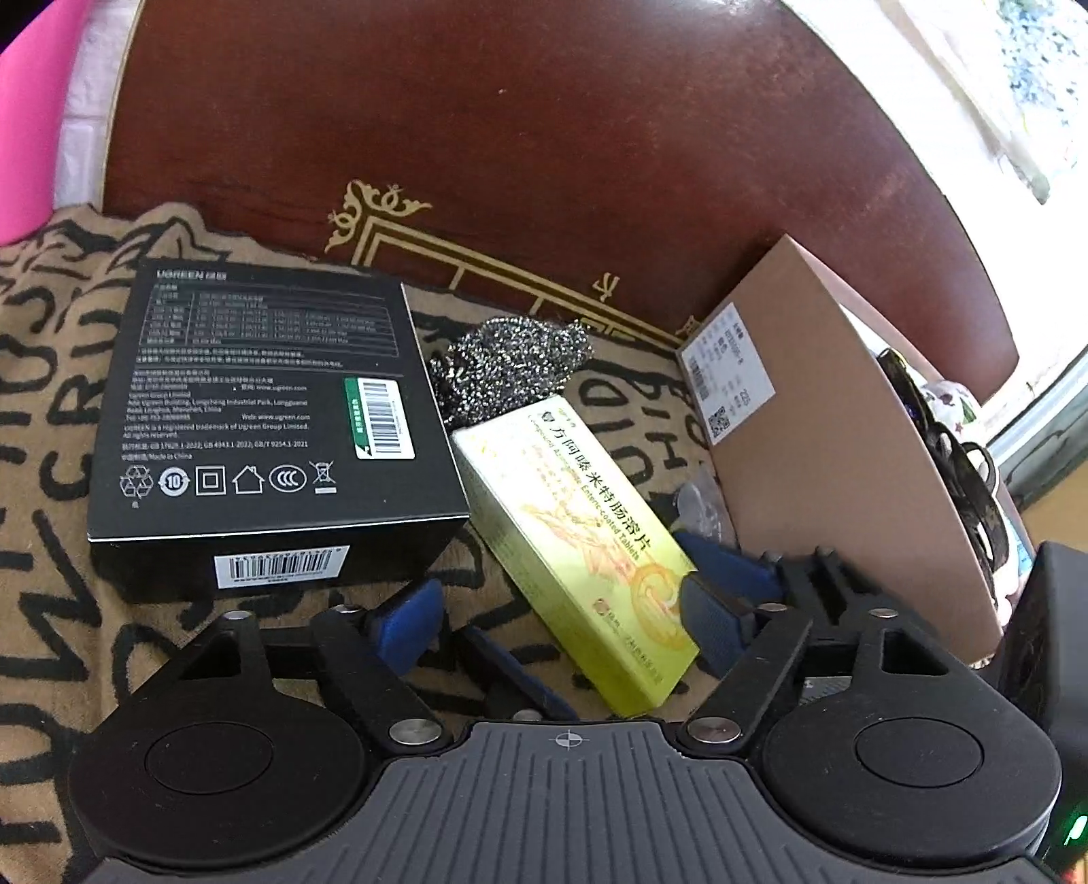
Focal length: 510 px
Give the steel-wool scourer's coordinates in the camera frame, in inches, with axes x right, y down, z forward.
(-0.8, -1.4, 7.8)
